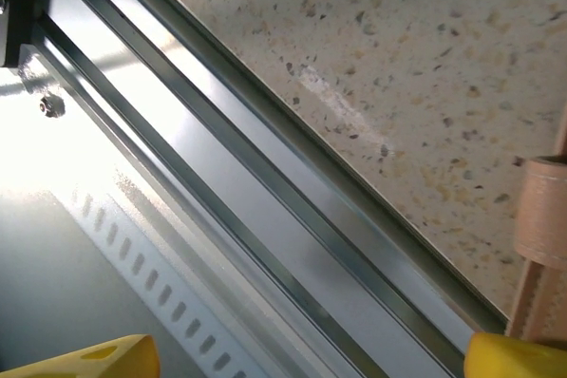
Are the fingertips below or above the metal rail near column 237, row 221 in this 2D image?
The fingertips appear below the metal rail near column 237, row 221 in the 2D image.

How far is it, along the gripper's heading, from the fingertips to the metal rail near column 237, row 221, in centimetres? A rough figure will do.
Still 6cm.

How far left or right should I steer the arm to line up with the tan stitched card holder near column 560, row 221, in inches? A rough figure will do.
Something like 2in to the right.

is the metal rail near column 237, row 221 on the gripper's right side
No.

